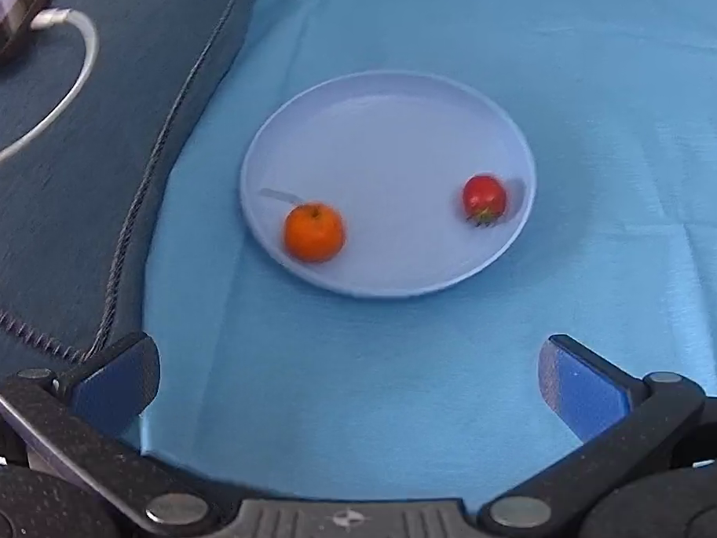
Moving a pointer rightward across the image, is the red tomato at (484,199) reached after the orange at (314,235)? Yes
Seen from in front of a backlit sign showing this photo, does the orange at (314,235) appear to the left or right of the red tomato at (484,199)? Left
